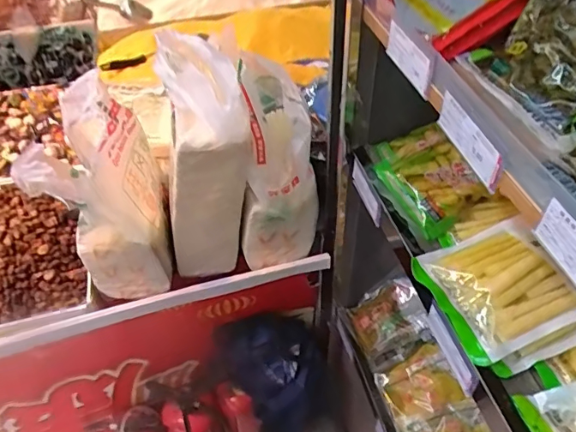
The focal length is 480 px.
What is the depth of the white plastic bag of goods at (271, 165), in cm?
93.8
